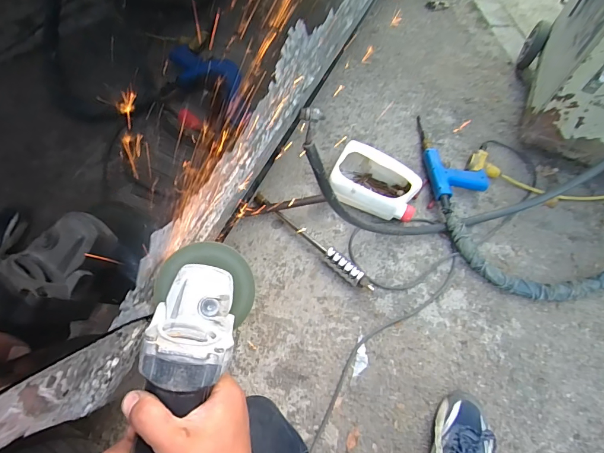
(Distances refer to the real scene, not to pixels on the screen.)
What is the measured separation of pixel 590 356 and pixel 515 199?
1.454 feet

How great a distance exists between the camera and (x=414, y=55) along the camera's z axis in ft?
4.304

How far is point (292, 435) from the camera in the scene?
0.611 m

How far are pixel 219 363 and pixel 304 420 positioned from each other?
1.760 feet

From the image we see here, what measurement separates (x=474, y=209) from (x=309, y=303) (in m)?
0.548

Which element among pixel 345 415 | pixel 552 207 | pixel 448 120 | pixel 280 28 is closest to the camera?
pixel 280 28

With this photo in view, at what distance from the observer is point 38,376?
9.89 inches

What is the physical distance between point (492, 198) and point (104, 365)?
104.8 cm

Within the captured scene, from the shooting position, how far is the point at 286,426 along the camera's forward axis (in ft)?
2.047

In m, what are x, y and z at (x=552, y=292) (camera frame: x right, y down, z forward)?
(0.620, 0.164, 0.893)

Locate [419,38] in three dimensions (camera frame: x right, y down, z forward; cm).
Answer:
(44.4, -71.0, 136.1)

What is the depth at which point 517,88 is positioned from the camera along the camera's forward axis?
4.178 ft

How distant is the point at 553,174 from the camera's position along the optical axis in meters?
1.106

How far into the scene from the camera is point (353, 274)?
84.9cm

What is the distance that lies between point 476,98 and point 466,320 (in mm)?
779

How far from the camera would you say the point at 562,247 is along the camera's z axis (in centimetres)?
99.8

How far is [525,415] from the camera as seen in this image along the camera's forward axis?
780mm

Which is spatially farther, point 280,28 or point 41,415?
point 280,28

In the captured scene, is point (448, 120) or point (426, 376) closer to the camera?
point (426, 376)

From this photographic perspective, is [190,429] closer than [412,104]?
Yes

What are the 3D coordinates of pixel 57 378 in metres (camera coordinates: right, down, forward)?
(-0.185, 0.115, 0.273)

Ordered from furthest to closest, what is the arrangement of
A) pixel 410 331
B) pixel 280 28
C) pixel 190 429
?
pixel 410 331
pixel 280 28
pixel 190 429

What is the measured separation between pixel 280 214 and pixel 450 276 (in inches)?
18.16
